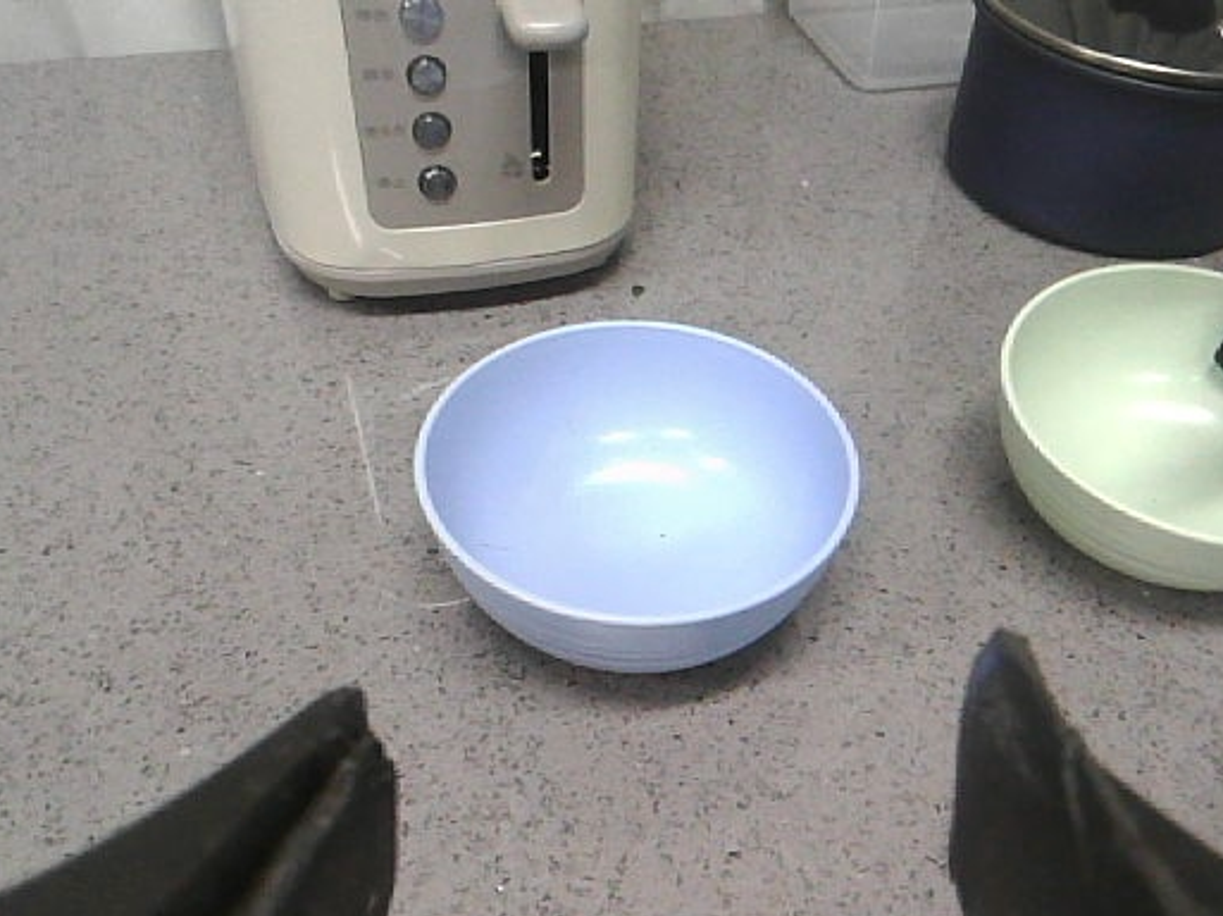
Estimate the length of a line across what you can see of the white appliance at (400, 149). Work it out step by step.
Physical size ~ 14.5 cm
Edge pixels: (251, 149), (632, 149)
Size in pixels = 632 - 251 = 381 px
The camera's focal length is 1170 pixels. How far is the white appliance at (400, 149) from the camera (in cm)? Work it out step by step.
Depth = focal length * physical size / size in pixels = 1170 * 14.5 / 381 = 44.5 cm
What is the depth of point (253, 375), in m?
0.45
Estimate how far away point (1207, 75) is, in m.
0.49
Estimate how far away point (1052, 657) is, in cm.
38.1
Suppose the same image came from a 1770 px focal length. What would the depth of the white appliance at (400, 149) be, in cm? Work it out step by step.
Depth = focal length * physical size / size in pixels = 1770 * 14.5 / 381 = 67.4 cm
